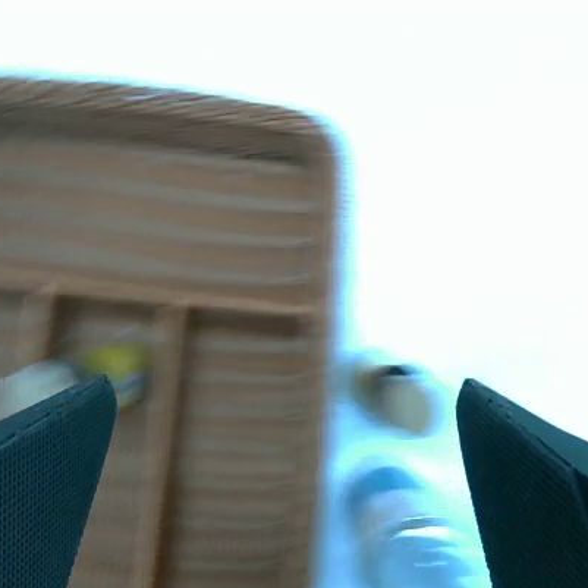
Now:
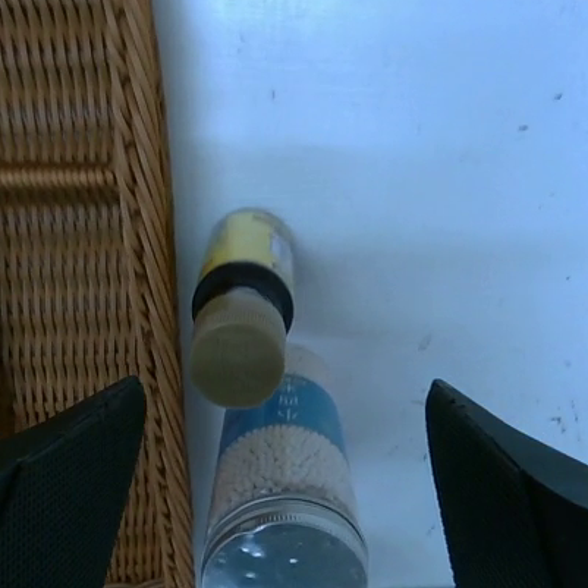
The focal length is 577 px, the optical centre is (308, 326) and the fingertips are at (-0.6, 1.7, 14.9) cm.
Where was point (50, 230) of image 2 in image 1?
[251, 352]
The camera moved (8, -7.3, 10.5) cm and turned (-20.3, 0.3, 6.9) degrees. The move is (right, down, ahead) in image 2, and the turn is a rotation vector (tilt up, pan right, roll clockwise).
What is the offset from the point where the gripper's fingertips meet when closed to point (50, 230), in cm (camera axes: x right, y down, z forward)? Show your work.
In image 1: (251, 352)
Lens distortion: small
Without the rotation = (251, 352) rotated by (20.3, -0.3, -6.9) degrees = (236, 150)
Parallax in x = 236 - 50 = 186 px
Pixels from centre = 236 - 308 = -72 px
Depth = (focal length * move right - pixels from centre * move ahead) / parallax = (577 * 8 - (-72) * 10.5) / 186 = (4616 - (-756)) / 186 = 5372 / 186 = 28.9 cm
Right of the camera = (x - centre x) * depth / focal length = (50 - 308) * 28.9 / 577 = -12.9 cm
Down from the camera = (y - centre y) * depth / focal length = (230 - 326) * 28.9 / 577 = -4.8 cm
Offset = (right, down, depth) - fingertips = (-12.9, -4.8, 28.9) - (-0.6, 1.7, 14.9) = (-12.3, -6.5, 14.0) cm
Would closing now pinch that exact spot? no
